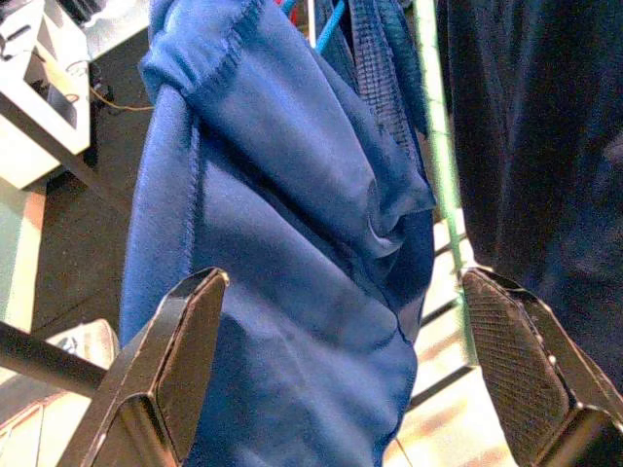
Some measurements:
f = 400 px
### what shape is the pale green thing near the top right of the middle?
it's long, thin and straight, like a strip or rod.

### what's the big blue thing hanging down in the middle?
it's a piece of blue fabric, maybe a garment.

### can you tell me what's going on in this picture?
a gripper's two dark fingers are open around some hanging blue fabric, with darker fabric to the right and a cluttered room behind.

### What distance is the blue cloth at (293, 243) from the camera at? [inches]
6.2 inches

### What depth would a depth sensor at the camera report for the surface at (157, 175)? [inches]
4.3 inches

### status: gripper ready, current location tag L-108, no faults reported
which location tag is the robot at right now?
it's at L-108

